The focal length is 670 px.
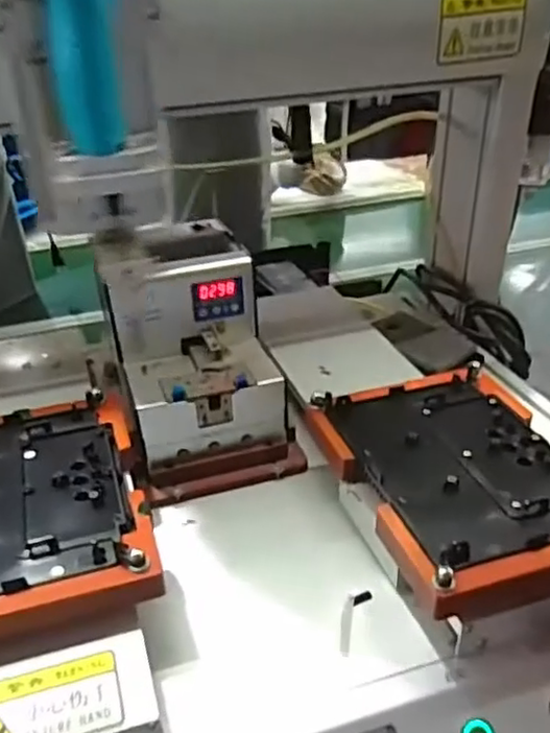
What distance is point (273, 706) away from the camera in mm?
374

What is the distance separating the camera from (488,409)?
1.700 feet

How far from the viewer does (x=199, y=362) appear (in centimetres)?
56.4

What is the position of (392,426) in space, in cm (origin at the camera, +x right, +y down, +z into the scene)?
(8.9, 4.7, 50.5)

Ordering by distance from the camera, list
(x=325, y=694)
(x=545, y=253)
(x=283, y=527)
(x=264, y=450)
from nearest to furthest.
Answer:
(x=325, y=694) → (x=283, y=527) → (x=264, y=450) → (x=545, y=253)

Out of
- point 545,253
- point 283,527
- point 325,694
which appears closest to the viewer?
point 325,694

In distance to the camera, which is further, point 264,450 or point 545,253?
point 545,253

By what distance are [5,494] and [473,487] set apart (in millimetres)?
319

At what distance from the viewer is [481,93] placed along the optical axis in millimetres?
675

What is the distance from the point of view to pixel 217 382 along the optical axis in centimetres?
54.2

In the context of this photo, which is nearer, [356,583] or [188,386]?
[356,583]

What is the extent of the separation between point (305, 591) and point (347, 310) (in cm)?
40.0

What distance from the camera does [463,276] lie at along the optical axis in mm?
746

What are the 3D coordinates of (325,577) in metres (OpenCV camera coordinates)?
(0.036, 0.150, 0.457)

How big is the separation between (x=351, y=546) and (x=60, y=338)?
40.2 cm

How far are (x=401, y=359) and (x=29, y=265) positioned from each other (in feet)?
2.938

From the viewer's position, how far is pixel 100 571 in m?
0.386

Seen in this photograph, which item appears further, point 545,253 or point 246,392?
point 545,253

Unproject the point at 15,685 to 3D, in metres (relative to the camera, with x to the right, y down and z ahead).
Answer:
(-0.145, 0.179, 0.352)

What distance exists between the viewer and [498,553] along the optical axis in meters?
0.389

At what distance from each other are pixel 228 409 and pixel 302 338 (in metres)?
0.209

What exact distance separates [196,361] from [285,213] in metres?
1.122

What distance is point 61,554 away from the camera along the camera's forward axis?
393 millimetres
